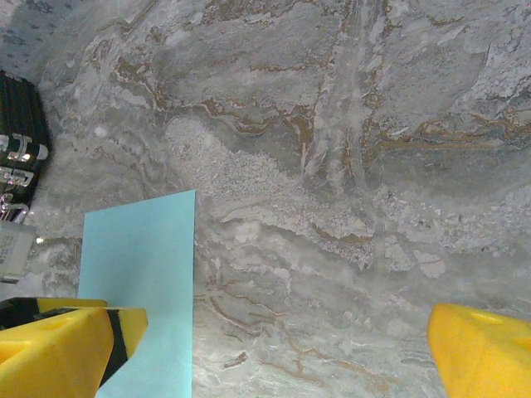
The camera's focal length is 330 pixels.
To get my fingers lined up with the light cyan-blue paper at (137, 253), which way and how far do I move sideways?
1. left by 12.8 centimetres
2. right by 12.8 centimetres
1
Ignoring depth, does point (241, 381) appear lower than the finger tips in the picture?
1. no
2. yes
2
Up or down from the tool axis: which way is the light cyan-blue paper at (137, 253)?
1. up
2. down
2
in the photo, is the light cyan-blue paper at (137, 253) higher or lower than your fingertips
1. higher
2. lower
1
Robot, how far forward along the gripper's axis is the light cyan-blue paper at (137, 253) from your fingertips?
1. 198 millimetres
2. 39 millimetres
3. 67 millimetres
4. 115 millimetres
1
